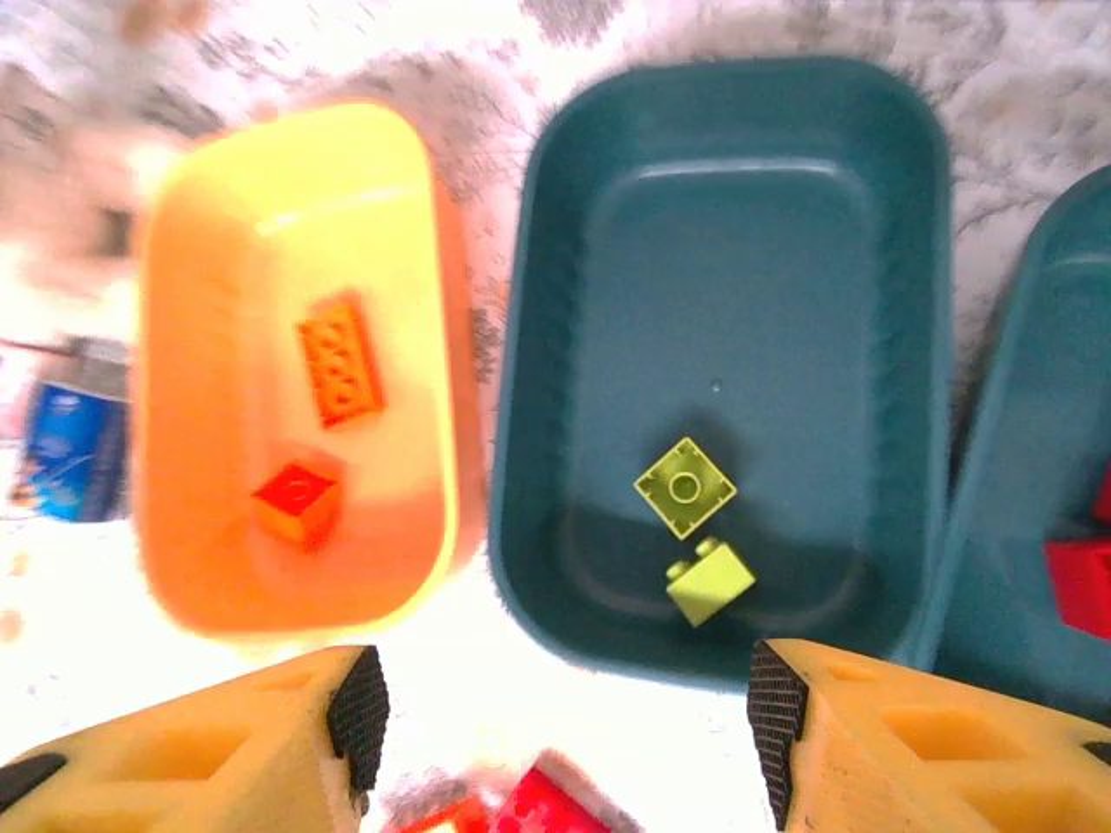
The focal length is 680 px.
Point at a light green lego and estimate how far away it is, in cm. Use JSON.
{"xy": [703, 585], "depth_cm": 27.4}
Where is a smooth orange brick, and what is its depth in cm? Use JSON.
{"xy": [334, 337], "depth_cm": 35.8}
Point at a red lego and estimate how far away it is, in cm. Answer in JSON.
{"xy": [1078, 563], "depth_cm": 24.7}
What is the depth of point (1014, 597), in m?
0.27
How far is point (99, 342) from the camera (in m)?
0.42
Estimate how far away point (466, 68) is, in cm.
38.1
